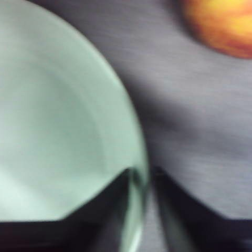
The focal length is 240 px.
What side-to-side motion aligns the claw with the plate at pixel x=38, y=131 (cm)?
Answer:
Left: 6.6 centimeters
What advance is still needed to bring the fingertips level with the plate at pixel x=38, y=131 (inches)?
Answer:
1.0 inches
